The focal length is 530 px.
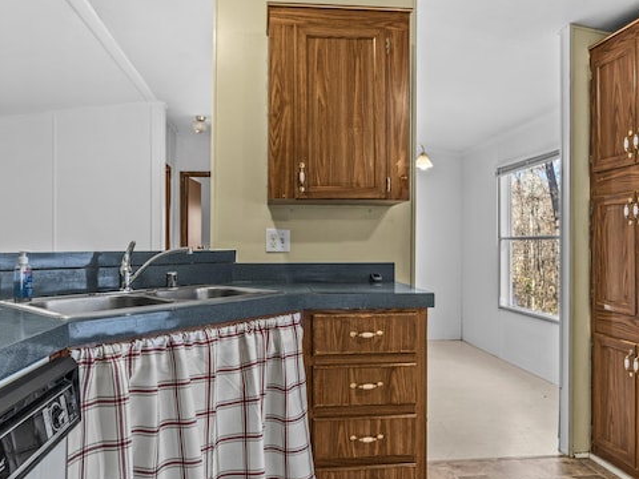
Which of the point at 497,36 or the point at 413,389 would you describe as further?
the point at 497,36

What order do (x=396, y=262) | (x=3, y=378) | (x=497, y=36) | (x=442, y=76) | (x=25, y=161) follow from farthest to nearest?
(x=442, y=76) → (x=497, y=36) → (x=396, y=262) → (x=25, y=161) → (x=3, y=378)

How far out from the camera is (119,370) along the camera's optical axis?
1.39m

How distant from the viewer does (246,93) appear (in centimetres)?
259

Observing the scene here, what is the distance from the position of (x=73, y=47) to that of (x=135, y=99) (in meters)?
0.30

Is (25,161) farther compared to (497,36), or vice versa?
(497,36)

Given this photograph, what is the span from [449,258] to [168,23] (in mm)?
5076

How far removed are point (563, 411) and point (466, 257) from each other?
12.6 ft

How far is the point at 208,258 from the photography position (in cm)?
247

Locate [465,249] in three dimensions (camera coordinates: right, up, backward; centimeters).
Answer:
(182, -13, -674)

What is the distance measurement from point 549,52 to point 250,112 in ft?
6.72

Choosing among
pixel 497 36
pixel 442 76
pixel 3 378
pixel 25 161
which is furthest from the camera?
pixel 442 76

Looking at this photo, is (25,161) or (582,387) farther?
(582,387)

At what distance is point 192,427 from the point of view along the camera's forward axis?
156 cm

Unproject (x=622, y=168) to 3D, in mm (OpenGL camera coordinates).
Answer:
(1494, 351, -2683)

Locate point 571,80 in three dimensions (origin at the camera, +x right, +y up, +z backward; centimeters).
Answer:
(138, 87, -297)

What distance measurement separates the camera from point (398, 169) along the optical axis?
2.44 meters

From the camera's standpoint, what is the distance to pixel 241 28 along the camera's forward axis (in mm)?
2586

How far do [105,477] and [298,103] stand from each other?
167 centimetres

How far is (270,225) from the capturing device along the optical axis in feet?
8.58

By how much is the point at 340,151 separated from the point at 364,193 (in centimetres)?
22

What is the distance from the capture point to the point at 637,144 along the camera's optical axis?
2570 mm

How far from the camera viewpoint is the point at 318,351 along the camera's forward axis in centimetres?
201
